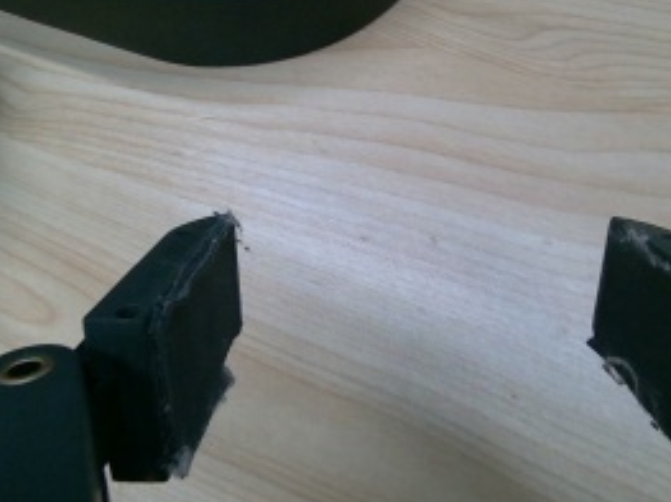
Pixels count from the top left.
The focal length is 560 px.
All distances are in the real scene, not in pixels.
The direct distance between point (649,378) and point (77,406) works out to 8.0 cm.
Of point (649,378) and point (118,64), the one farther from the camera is point (118,64).
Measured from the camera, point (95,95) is 19.4 cm away.
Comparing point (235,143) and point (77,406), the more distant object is point (235,143).
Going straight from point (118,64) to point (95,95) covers 1.5 cm.
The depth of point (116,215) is 17.2 cm.
